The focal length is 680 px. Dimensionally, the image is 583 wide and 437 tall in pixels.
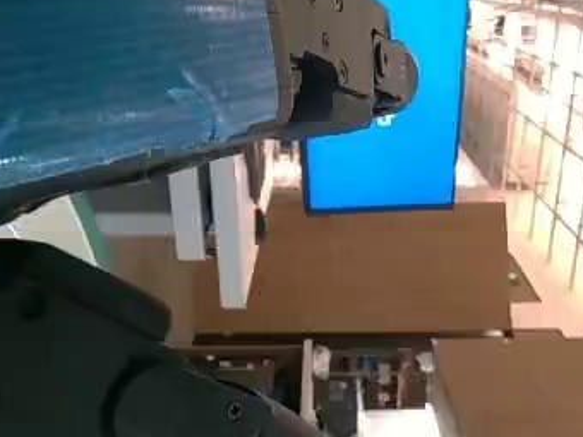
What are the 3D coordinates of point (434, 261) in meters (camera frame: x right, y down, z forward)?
(0.783, 0.238, 3.663)

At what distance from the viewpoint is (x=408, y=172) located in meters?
1.48

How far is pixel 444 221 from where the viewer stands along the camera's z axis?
3763 millimetres

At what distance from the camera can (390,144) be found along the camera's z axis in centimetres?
146.5

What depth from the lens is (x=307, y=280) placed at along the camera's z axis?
3548mm

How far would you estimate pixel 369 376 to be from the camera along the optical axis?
3.49m

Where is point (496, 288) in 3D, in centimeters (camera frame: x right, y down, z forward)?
(112.0, 38.6, 363.8)

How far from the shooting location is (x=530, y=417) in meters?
2.74

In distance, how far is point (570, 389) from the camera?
288.4 cm

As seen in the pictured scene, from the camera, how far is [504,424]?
2.71m

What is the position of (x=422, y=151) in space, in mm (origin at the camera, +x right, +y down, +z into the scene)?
(281, -140, 1456)

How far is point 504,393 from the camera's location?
2901 millimetres
